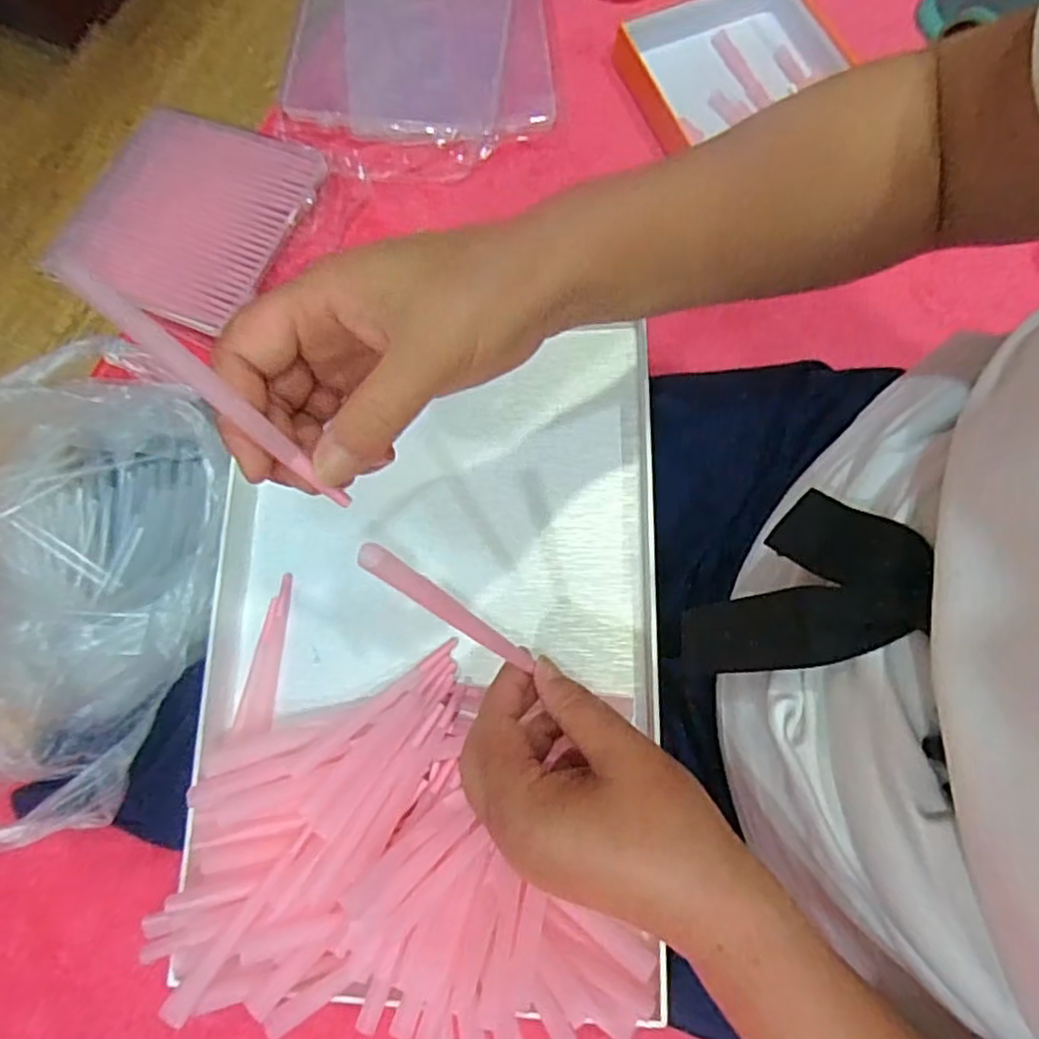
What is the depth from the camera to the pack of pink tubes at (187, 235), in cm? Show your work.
Opposite edges: (246, 129), (134, 305)
Physical size parallel to the image plane ≈ 19.6 cm
Size in pixels = sqrt((246 - 134)^2 + (305 - 129)^2) = 209 px
Focal length ≈ 690 px
Distance = focal length * physical size / size in pixels = 690 * 19.6 / 209 = 64.7 cm
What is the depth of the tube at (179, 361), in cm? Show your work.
Opposite edges: (52, 256), (348, 504)
Physical size parallel to the image plane ≈ 12.3 cm
Size in pixels = sqrt((348 - 52)^2 + (504 - 256)^2) = 386 px
Distance = focal length * physical size / size in pixels = 690 * 12.3 / 386 = 22.0 cm
